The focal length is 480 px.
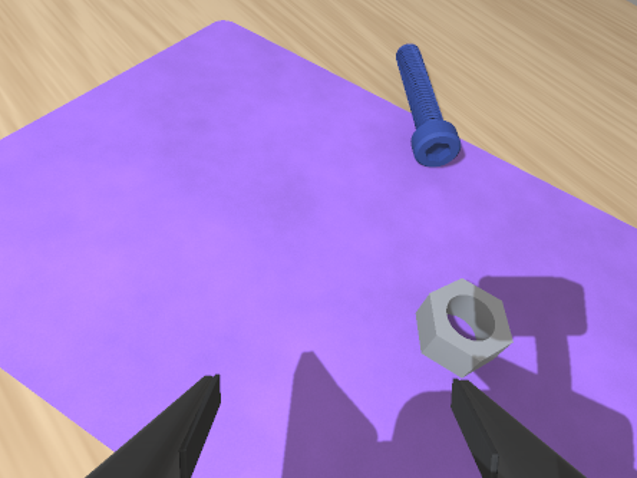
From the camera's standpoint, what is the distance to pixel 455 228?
29.2 centimetres

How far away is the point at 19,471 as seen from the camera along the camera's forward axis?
0.580 feet

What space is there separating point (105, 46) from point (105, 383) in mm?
244

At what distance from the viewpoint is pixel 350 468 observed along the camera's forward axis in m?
0.198

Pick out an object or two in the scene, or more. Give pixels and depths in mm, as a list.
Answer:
- bolt (432, 131): 299 mm
- nut (474, 315): 245 mm

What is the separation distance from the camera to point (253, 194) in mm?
277

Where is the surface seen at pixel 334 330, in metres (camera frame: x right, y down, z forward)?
(0.008, 0.044, 0.234)

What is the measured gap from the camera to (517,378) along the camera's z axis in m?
0.238

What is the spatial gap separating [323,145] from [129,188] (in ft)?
0.405

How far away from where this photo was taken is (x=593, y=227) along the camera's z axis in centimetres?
31.8

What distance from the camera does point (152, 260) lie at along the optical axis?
23.8cm

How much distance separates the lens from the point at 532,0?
0.537 m

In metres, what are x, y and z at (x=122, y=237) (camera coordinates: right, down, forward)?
(-0.099, -0.001, 0.243)
